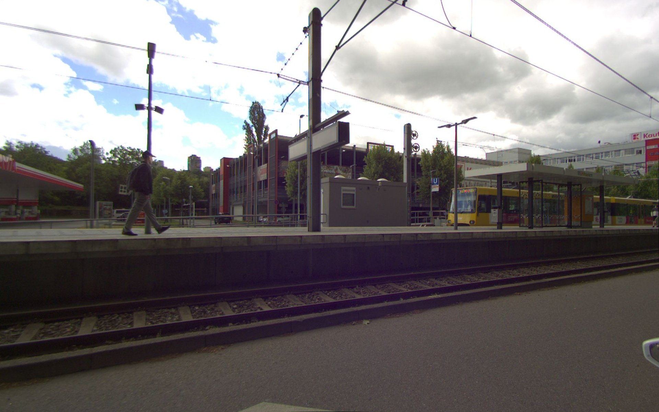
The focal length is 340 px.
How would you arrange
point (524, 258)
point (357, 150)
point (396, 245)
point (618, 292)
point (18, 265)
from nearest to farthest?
point (18, 265) < point (618, 292) < point (396, 245) < point (524, 258) < point (357, 150)

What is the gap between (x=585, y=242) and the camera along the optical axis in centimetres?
1618

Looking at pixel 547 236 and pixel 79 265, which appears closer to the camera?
pixel 79 265

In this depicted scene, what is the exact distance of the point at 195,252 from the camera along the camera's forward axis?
7.27 meters

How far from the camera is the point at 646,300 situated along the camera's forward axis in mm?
5974

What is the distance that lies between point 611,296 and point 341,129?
21.6ft

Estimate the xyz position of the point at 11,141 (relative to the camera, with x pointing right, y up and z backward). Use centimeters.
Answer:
(-6217, 1241, -6559)

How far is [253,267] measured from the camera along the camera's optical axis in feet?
25.8

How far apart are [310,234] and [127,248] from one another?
144 inches

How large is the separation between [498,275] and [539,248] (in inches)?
242

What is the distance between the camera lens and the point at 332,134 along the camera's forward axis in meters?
8.91

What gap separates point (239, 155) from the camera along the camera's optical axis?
5753 cm

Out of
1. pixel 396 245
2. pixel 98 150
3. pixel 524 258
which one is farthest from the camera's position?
pixel 98 150

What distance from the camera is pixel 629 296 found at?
622 centimetres

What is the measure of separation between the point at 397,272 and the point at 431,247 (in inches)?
119

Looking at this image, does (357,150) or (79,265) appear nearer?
(79,265)

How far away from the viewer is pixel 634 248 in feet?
51.6

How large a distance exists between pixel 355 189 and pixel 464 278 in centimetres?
1030

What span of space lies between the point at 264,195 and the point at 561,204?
35.0 m

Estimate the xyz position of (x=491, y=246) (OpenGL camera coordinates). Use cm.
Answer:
(590, -136, -1248)

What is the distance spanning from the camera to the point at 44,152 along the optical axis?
237 feet

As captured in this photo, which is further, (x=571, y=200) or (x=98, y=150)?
(x=98, y=150)

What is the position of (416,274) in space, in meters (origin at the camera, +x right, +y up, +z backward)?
(2.15, -1.62, -8.63)
